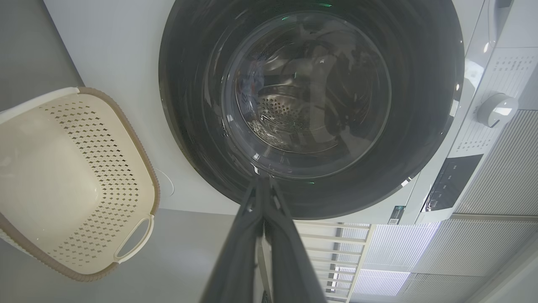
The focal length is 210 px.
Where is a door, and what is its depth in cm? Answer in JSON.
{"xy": [420, 84], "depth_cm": 27.0}
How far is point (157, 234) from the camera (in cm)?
62.0
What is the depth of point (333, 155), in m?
0.386
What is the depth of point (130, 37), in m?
0.317
